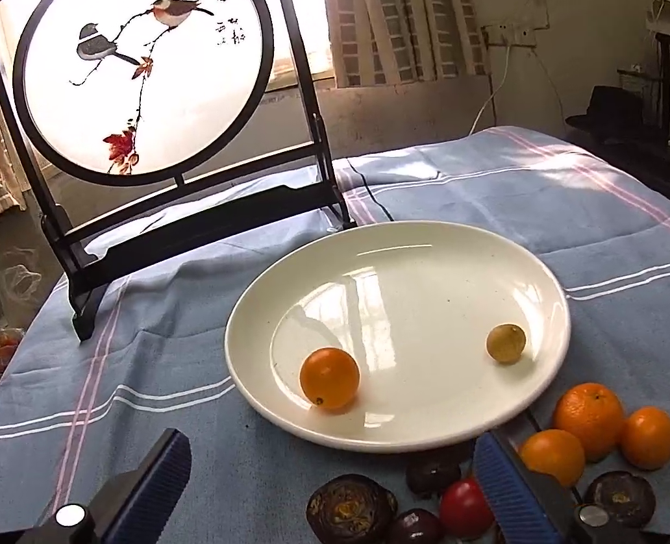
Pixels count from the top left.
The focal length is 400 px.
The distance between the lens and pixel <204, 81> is 39.6 cm.
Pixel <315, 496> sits 18.2 cm from the camera.
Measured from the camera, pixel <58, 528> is 5.4 cm away.
